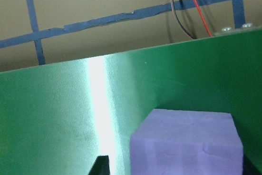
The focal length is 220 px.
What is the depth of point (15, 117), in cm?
21.1
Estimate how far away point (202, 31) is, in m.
0.23
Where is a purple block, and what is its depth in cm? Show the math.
Pixel: (185, 152)
Endpoints: (130, 152), (243, 152)
Span in the image = 243 − 130 = 113 px
Actual span ≈ 6.3 cm
Distance = focal length × actual span / span in the image = 220 × 6.3 / 113 = 12.3 cm
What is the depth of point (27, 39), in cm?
27.9
